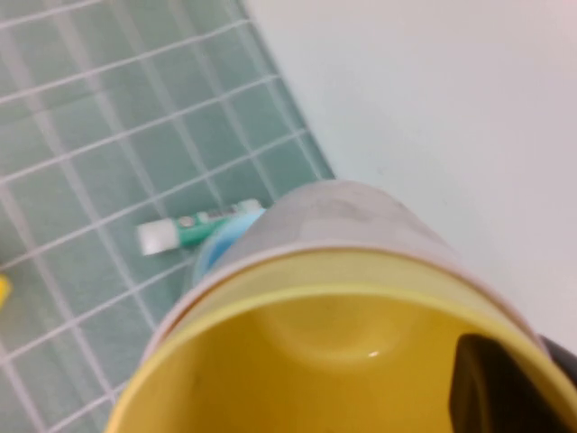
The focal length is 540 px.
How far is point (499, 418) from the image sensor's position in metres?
0.08

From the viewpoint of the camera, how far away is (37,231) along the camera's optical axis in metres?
0.34

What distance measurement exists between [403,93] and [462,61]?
5.3 centimetres

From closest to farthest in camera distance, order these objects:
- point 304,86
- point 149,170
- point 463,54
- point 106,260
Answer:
point 463,54, point 106,260, point 149,170, point 304,86

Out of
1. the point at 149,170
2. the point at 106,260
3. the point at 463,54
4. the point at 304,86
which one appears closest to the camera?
the point at 463,54

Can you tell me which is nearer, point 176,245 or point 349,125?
point 176,245

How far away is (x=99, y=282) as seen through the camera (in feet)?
1.13

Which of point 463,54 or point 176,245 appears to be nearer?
point 463,54

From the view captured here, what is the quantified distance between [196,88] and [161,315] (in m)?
0.17

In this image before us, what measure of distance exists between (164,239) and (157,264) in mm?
20

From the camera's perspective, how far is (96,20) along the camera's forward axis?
0.39m

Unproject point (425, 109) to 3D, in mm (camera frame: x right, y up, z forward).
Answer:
(83, 66, 318)

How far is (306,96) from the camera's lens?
1.375 feet

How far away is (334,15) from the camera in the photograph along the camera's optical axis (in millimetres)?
353

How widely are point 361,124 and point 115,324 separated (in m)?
0.21

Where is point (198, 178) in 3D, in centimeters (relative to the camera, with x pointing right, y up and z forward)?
(-5.9, 3.2, 38.7)

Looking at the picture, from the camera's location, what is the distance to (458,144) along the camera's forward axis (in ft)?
1.00

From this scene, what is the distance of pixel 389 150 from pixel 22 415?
0.27 meters

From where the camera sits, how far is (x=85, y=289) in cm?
34.1

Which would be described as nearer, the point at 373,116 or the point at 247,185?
the point at 373,116

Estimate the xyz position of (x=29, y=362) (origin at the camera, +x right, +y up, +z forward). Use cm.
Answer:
(-14.7, -8.1, 31.9)

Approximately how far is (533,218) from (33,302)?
285 millimetres

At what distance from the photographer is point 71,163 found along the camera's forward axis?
0.36 metres
